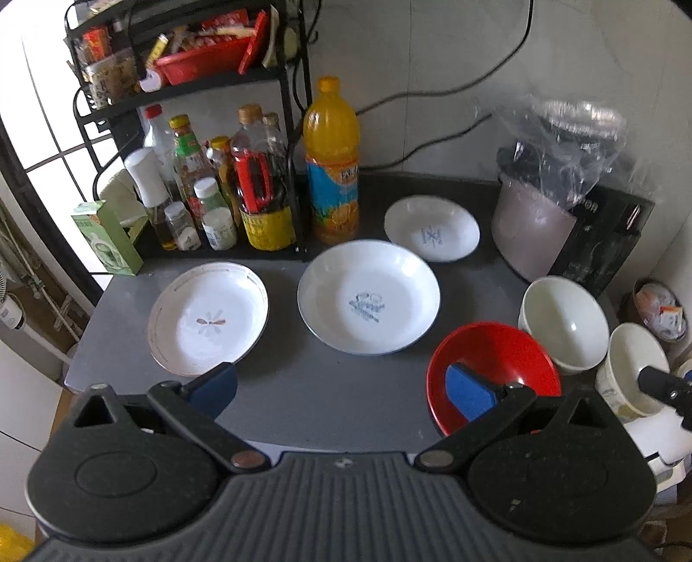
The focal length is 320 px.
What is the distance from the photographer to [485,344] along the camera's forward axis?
0.366m

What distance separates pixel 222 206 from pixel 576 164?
0.529 meters

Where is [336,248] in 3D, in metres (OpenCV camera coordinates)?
(-0.009, -0.061, 0.499)

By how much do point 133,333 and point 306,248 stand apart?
1.090 feet

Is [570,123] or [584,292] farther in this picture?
[584,292]

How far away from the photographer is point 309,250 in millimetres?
548

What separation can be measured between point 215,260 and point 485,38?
2.038ft

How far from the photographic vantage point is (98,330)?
1.509 feet

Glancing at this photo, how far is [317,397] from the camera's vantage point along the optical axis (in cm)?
39.0

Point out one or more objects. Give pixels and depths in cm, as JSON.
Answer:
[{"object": "orange juice bottle", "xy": [332, 160], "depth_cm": 42.3}, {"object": "dark counter", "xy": [337, 389], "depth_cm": 39.5}, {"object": "small plate", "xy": [431, 228], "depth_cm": 56.7}, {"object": "big plate", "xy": [369, 296], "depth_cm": 47.7}]

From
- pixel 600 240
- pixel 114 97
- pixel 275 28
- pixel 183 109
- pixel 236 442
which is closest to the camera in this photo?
pixel 236 442

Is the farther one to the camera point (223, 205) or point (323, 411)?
point (223, 205)

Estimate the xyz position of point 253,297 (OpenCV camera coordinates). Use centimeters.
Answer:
(-13.3, 1.4, 46.8)

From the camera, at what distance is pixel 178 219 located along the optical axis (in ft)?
1.626

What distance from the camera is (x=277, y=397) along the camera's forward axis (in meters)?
0.390

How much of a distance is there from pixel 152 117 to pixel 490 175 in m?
0.682

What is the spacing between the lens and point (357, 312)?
462 millimetres

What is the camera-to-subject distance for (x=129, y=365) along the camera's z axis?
0.419 meters
